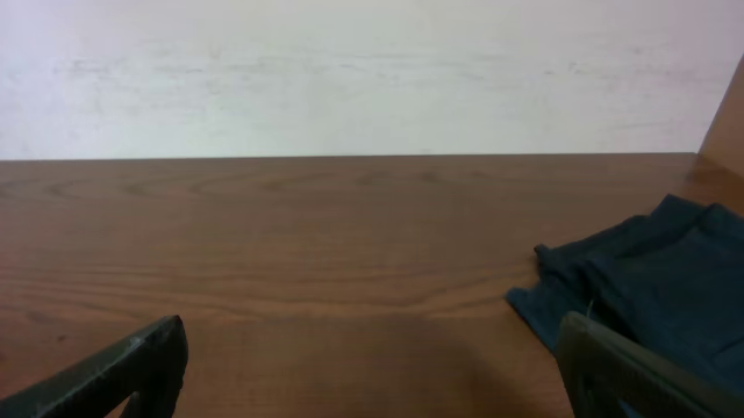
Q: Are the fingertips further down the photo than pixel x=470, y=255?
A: yes
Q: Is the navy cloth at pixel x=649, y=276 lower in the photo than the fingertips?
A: no
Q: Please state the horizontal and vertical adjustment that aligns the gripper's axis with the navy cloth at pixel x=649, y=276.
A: right 250 millimeters, then down 125 millimeters
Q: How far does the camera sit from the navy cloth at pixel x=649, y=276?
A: 335 millimeters
